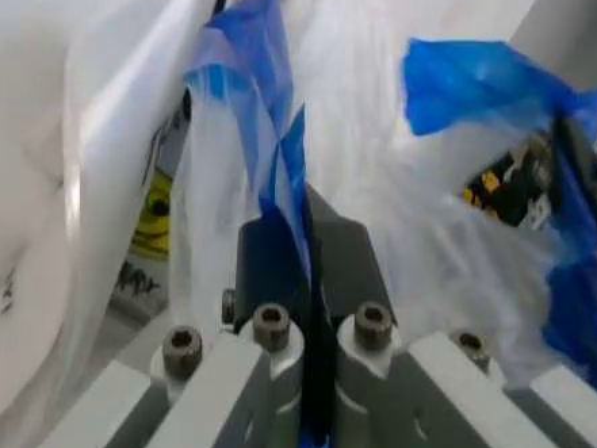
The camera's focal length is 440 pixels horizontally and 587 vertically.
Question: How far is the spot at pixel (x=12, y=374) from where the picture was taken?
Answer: 298 millimeters.

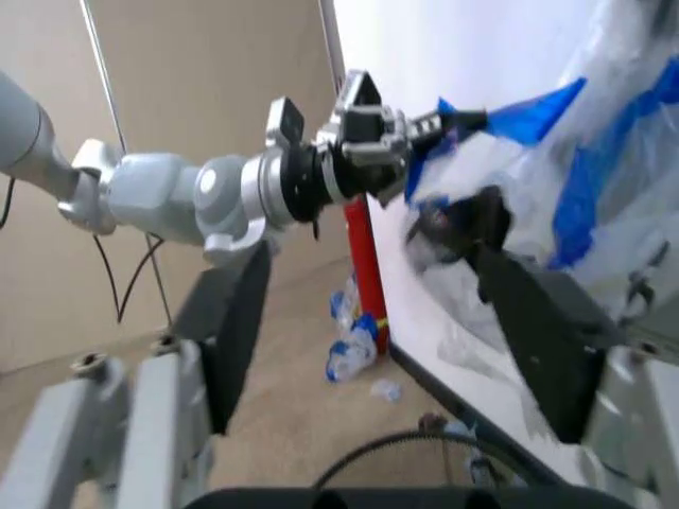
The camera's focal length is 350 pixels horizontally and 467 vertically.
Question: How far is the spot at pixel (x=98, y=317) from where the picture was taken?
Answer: 2309 millimeters.

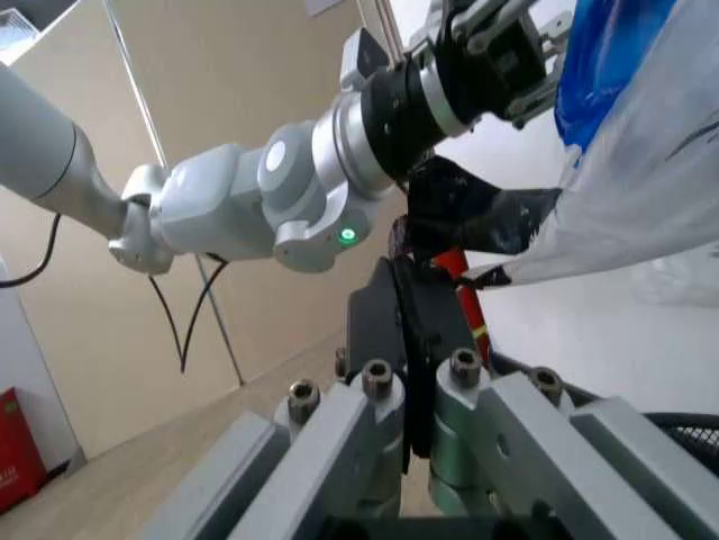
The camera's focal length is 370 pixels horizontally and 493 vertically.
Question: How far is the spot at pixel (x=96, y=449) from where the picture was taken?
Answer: 2436 millimeters.

